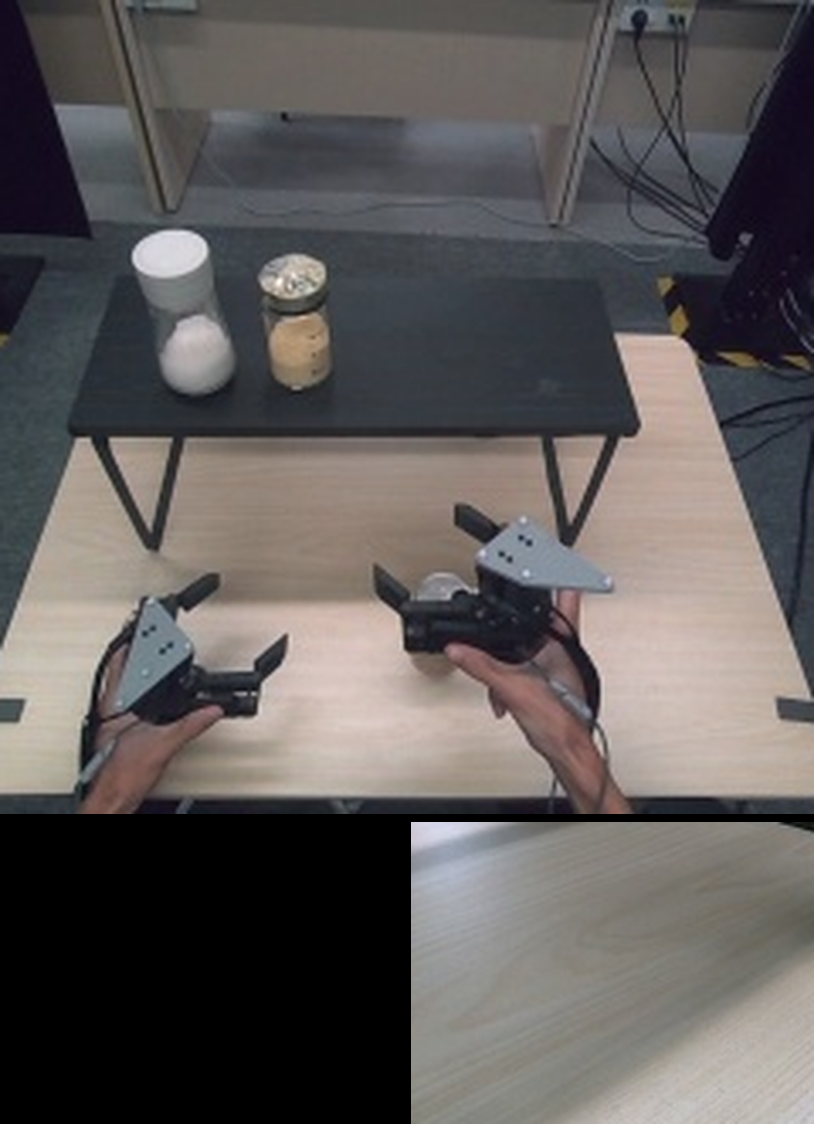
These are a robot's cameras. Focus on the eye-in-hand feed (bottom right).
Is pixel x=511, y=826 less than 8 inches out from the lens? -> no
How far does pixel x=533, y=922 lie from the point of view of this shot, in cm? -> 28.6 centimetres
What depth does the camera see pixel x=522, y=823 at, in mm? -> 408 millimetres
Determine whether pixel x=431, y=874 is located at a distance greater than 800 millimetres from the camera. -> no
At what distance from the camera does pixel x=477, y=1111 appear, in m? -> 0.182 metres
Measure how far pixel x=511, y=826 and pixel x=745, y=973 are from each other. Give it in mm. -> 212 millimetres
